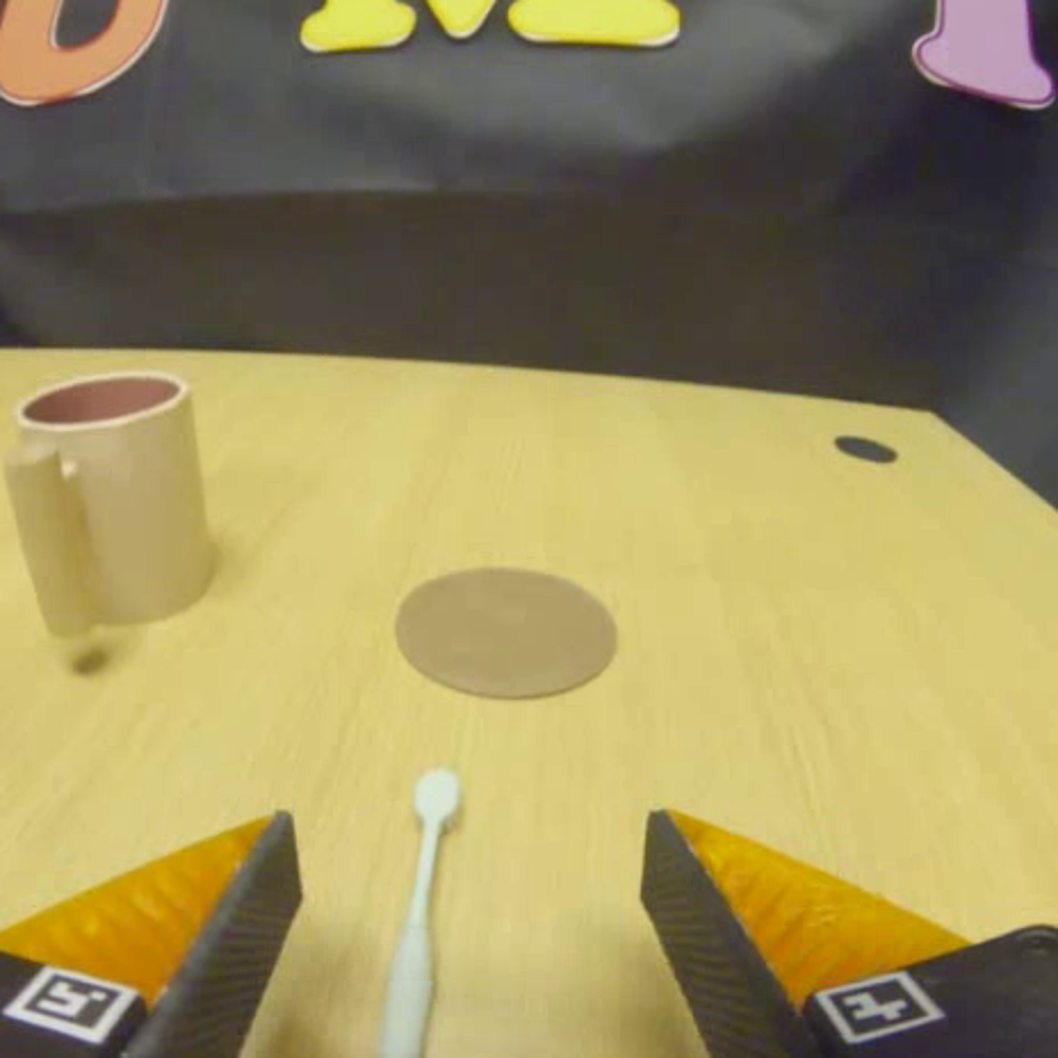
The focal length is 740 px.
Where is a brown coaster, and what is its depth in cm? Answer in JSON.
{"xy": [507, 632], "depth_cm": 29.6}
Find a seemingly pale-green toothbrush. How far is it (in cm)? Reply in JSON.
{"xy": [404, 1013], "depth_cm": 13.9}
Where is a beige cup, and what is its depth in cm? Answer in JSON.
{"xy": [112, 493], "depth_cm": 25.6}
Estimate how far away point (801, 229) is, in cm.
57.0
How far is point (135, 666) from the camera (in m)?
0.261
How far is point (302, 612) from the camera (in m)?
0.303
